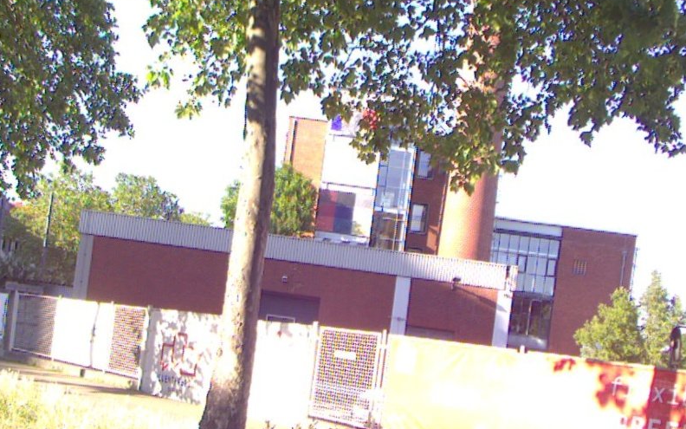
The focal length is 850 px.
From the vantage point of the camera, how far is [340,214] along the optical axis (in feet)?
181

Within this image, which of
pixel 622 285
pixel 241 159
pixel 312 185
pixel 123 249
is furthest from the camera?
pixel 622 285

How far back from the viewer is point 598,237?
63918 mm

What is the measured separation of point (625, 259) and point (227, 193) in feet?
96.4

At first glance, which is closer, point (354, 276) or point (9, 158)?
point (9, 158)

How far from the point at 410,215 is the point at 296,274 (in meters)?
35.2

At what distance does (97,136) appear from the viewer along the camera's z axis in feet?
60.7

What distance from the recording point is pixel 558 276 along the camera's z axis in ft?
208

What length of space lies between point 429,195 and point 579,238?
11.3 metres

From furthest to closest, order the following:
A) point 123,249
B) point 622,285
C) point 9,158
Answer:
1. point 622,285
2. point 123,249
3. point 9,158

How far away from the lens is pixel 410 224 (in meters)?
64.0

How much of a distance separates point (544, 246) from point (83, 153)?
53.9 metres

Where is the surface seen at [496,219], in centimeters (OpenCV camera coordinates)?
(1125, 45, 6419)

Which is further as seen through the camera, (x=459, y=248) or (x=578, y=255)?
(x=578, y=255)

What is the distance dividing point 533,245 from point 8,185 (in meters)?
52.8

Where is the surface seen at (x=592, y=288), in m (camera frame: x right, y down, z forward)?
(18.10, 5.22, 63.42)

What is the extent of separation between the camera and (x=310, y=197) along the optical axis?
5402cm

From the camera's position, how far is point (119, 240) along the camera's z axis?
2961 centimetres

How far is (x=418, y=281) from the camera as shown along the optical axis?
2962 centimetres

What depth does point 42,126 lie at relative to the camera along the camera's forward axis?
1851 cm

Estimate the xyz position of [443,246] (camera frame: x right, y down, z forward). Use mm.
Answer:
(6459, 2043, 55968)

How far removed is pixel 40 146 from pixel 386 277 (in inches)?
534

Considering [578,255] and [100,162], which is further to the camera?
[578,255]
